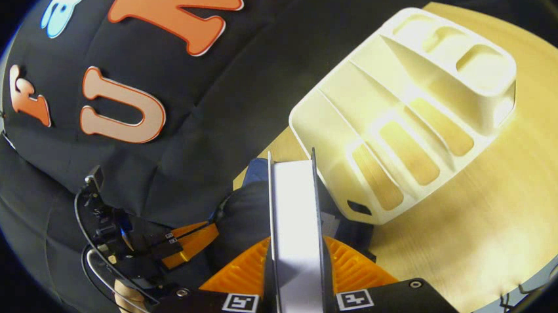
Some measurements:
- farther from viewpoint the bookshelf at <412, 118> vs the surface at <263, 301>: the bookshelf at <412, 118>
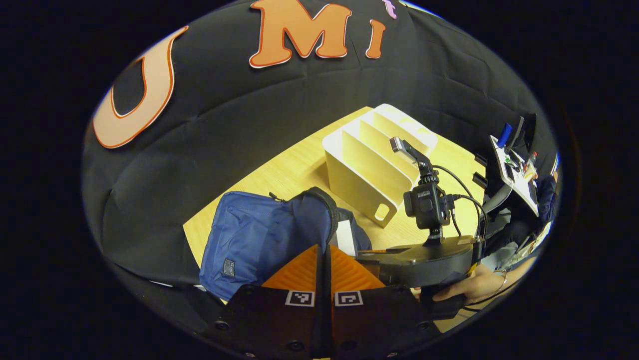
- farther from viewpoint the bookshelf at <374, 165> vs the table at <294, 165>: the table
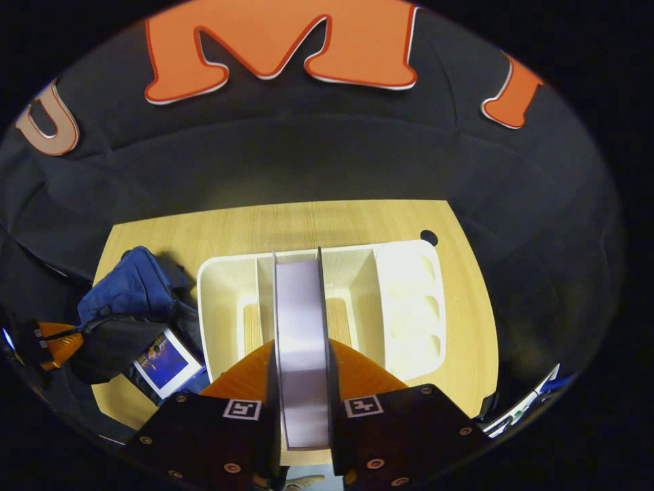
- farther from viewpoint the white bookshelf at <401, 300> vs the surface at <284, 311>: the white bookshelf at <401, 300>
